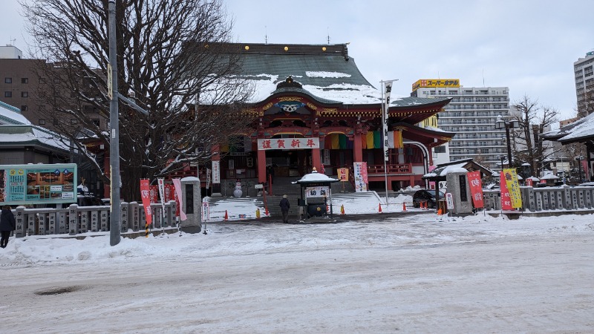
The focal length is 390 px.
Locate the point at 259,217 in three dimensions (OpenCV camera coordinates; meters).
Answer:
(-2.11, 2.87, 22.19)

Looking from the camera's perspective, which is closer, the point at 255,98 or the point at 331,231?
the point at 331,231

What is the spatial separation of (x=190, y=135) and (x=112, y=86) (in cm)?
537

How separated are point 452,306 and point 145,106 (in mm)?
14615

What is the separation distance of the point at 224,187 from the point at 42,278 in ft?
69.4

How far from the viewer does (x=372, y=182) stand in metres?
32.8

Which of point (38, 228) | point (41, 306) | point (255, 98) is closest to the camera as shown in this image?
point (41, 306)

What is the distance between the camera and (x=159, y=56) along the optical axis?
16875 mm

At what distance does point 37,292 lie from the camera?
6.73 m

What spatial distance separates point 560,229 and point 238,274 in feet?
37.0

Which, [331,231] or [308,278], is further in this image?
[331,231]

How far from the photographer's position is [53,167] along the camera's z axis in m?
14.0

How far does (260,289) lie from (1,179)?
40.7 feet

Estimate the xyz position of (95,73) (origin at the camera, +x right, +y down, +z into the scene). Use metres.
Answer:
(-8.59, -4.00, 16.77)

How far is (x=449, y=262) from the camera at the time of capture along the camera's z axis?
8023mm

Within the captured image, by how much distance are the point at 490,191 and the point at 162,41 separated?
15.5 metres

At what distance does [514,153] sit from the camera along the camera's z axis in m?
39.4

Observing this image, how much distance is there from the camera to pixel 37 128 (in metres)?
30.0

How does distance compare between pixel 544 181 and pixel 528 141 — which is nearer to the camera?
pixel 544 181

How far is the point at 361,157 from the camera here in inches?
1232

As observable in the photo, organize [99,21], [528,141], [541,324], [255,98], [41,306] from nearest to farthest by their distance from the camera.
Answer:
1. [541,324]
2. [41,306]
3. [99,21]
4. [255,98]
5. [528,141]

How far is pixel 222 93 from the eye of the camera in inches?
730

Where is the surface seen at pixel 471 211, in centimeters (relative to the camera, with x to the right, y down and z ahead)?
(759, 192, 1709)
